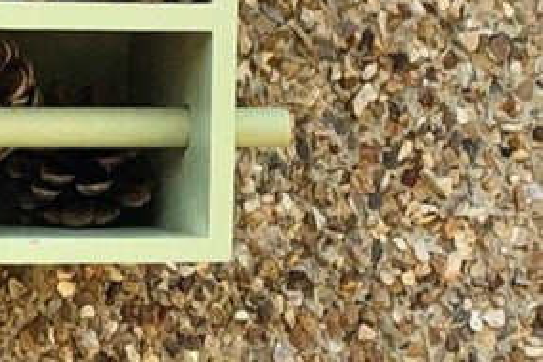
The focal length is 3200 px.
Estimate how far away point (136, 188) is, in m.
1.124
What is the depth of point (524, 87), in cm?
120.6
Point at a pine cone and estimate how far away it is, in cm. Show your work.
Pixel: (81, 186)
Endpoints: (14, 184), (152, 188)
Apparent span = √((152 − 14)² + (188 − 184)²) = 138 px
Physical span ≈ 4.8 cm
Distance = focal length × physical span ÷ apparent span = 3200 × 4.8 ÷ 138 = 111.3 cm
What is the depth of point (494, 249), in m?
1.202
